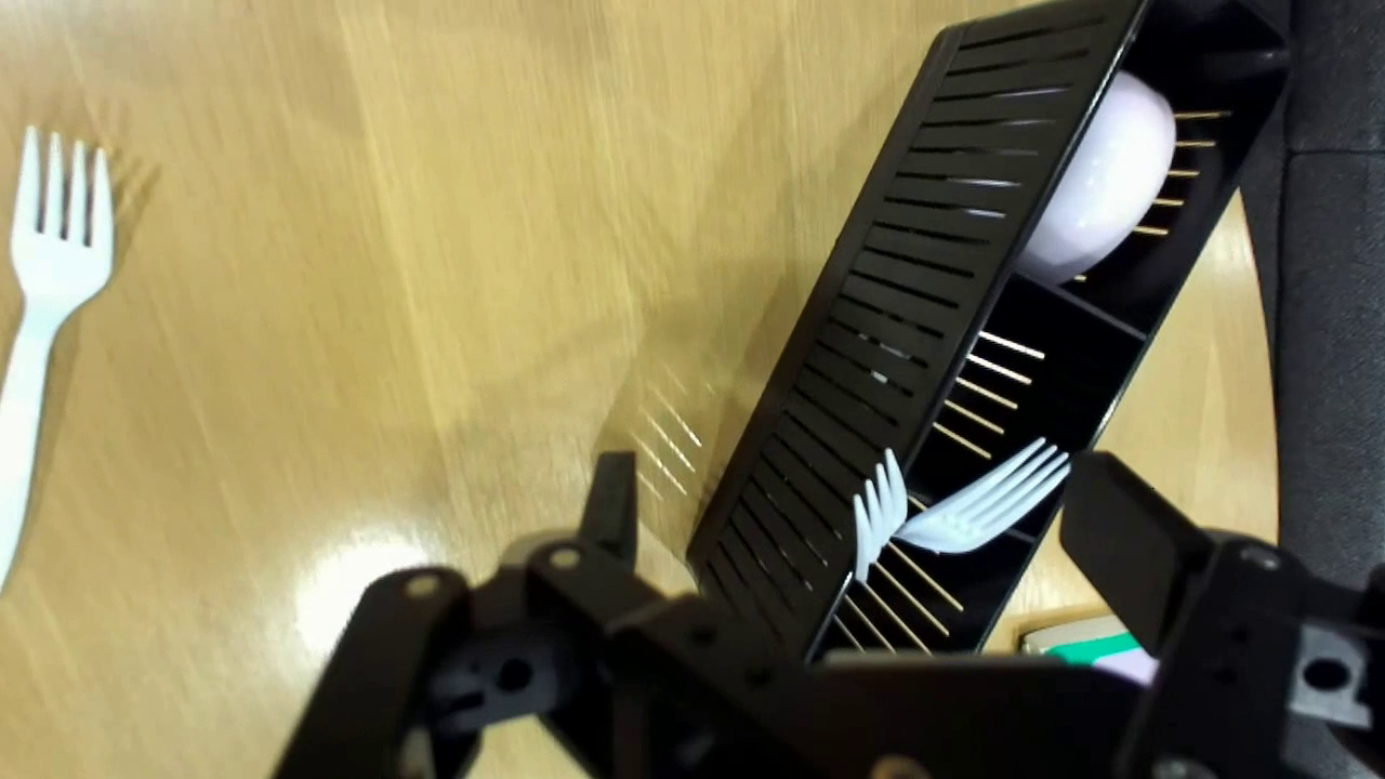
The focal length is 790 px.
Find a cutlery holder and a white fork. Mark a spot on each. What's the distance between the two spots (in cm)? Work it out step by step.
Cutlery holder: at (911, 374), depth: about 25.0 cm
White fork: at (60, 245), depth: about 23.8 cm
Difference in the image plane: about 26.1 cm
Depth difference = 25.0 - 23.8 = 1.2 cm
Distance = sqrt(difference in the image plane^2 + depth difference^2) = sqrt(26.1^2 + 1.2^2) = 26.1 cm
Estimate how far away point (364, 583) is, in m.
0.302
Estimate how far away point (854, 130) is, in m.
0.313
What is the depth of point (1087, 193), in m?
0.252
